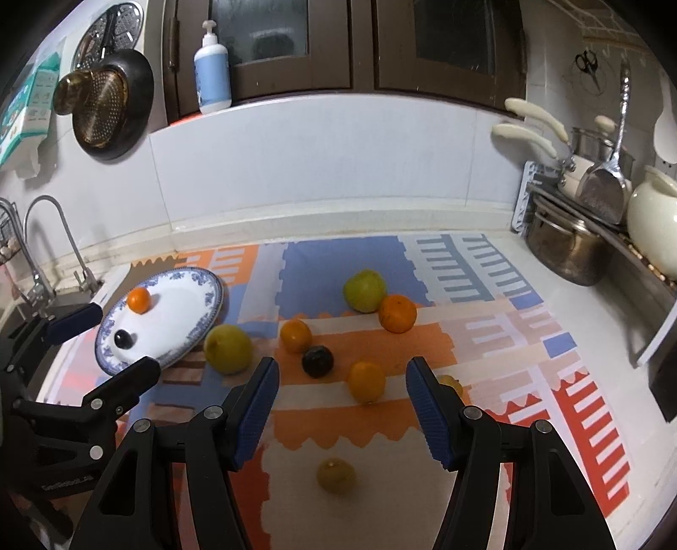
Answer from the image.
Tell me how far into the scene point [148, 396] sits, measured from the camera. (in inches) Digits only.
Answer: 7.9
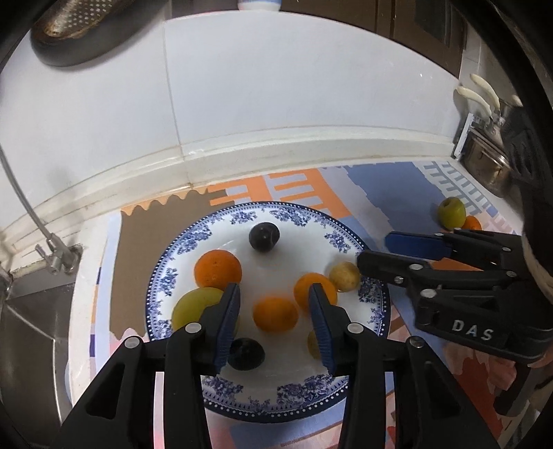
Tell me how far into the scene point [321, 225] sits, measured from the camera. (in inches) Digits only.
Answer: 8.8
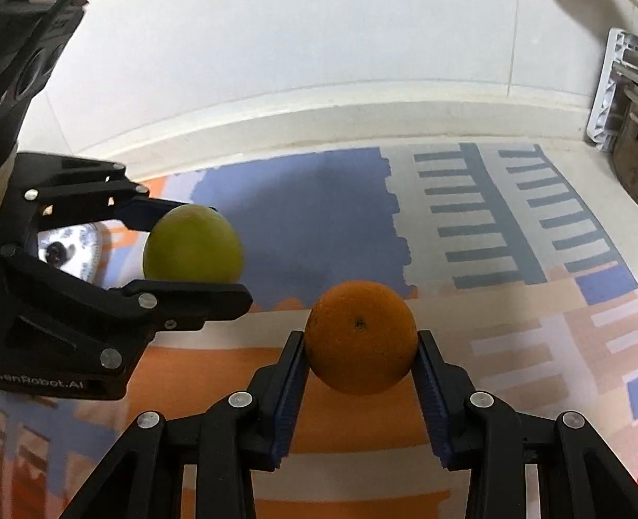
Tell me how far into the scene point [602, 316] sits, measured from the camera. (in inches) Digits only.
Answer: 5.6
